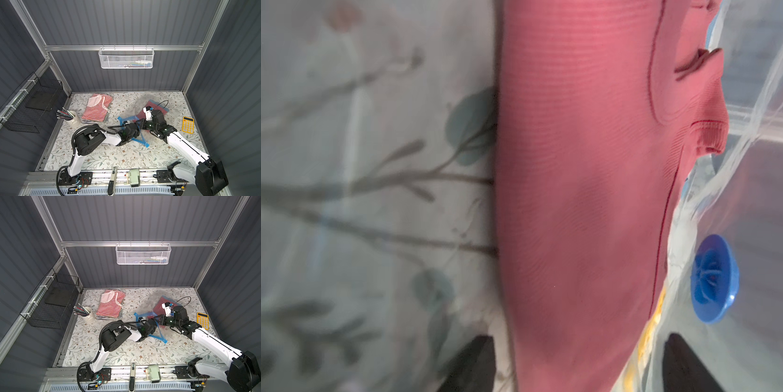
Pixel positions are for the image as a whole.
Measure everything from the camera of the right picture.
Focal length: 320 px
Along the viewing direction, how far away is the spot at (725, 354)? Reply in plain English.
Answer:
The spot at (725, 354) appears at a camera distance of 45.2 cm.
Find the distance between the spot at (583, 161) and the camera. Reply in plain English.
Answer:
The spot at (583, 161) sits 8.8 cm from the camera.
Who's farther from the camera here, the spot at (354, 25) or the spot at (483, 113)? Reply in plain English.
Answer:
Of the spot at (354, 25) and the spot at (483, 113), the more remote from the camera is the spot at (483, 113).
